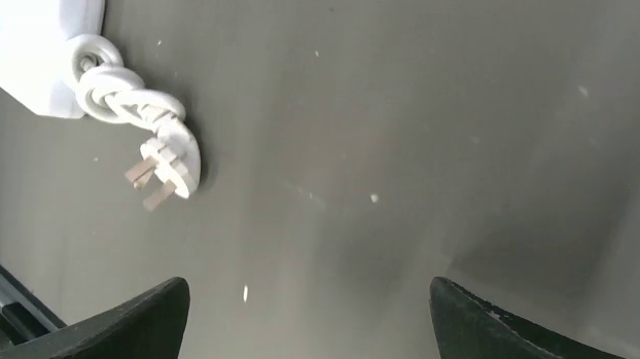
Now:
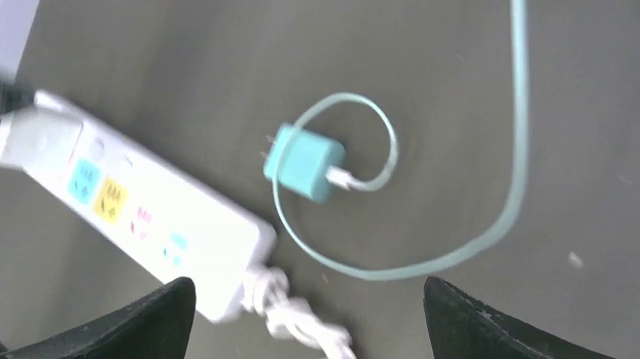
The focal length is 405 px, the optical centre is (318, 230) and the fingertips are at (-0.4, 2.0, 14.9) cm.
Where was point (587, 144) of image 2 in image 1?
out of view
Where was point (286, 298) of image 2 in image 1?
[109, 71]
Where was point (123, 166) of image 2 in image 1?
out of view
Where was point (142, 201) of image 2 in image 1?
out of view
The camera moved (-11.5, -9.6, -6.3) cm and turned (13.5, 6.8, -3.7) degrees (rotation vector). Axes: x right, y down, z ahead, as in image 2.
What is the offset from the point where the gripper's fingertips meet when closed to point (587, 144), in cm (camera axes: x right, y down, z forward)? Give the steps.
Match in image 1: out of view, so can't triangulate
Depth by eye ≈ 23.3 cm
Right of the camera ≈ 15.7 cm
Down from the camera ≈ -5.0 cm
Offset = (right, down, depth) - fingertips = (15.7, -5.0, 23.3) - (-0.4, 2.0, 14.9) = (16.1, -7.0, 8.4) cm
Between the fingers? no
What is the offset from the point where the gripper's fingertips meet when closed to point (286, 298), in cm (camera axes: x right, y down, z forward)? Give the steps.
Match in image 1: (109, 71)
Lens distortion: small
Corrected for the turn = (109, 71) rotated by (-13.5, -6.8, 3.7) degrees = (69, 152)
Parallax in x = 69 - 286 = -217 px
Pixels from centre = 69 - 318 = -249 px
Depth = (focal length · move right - pixels from centre · move ahead) / parallax = (405 · (-11.5) - (-249) · (-6.3)) / (-217) = (-4657.5 - 1568.7) / (-217) = -6226.2 / (-217) = 28.7 cm
Right of the camera = (x - centre x) · depth / focal length = (286 - 318) · 28.7 / 405 = -2.3 cm
Down from the camera = (y - centre y) · depth / focal length = (298 - 230) · 28.7 / 405 = 4.8 cm
Offset = (right, down, depth) - fingertips = (-2.3, 4.8, 28.7) - (-0.4, 2.0, 14.9) = (-1.9, 2.8, 13.8) cm
Between the fingers? no
